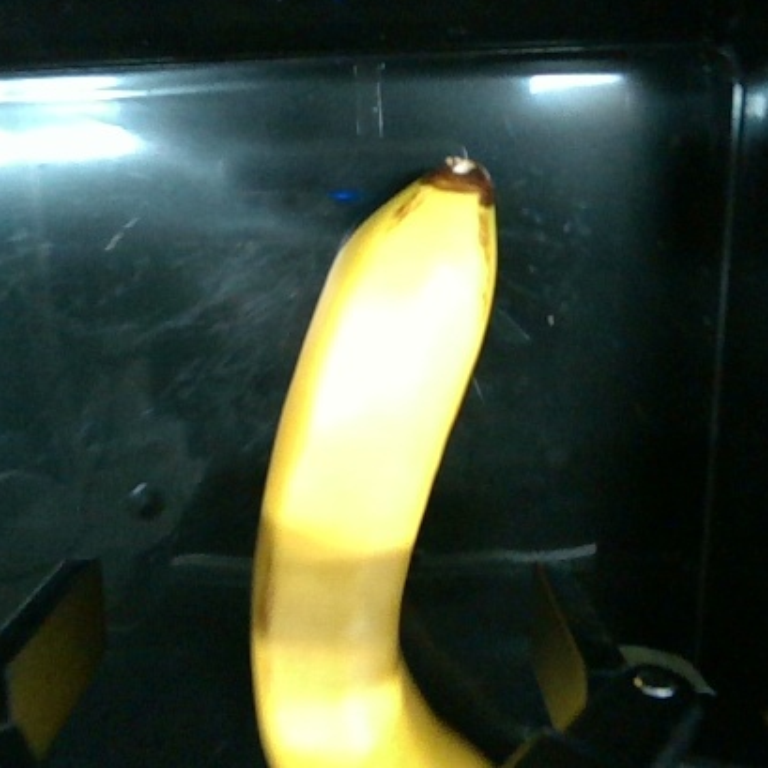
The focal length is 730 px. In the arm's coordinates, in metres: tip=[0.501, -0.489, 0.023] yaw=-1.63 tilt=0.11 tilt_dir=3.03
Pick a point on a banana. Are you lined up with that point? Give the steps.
Banana: pixel (391, 344)
Where the gripper would land: (317, 600)
Error right in the image: about 0.017 m
Error up in the image: about 0.061 m
Image right, in the arm's axes = (cos(yaw), sin(yaw)) = (cos(-1.63), sin(-1.63)) = (-0.059, -0.998)
Image up, in the arm's axes = (-sin(yaw), cos(yaw)) = (0.998, -0.059)
Move = error right * image right + error up * image up = 0.017 * (-0.059, -0.998) + 0.061 * (0.998, -0.059) = (0.060, -0.021) m
Goal = tip + move = (0.501, -0.489) + (0.060, -0.021) = (0.561, -0.510) m
Distance to move = sqrt(0.060^2 + (-0.021)^2) = 0.064 m
Lined up (within 0.02 m)? 0.064 >= 0.02, so no
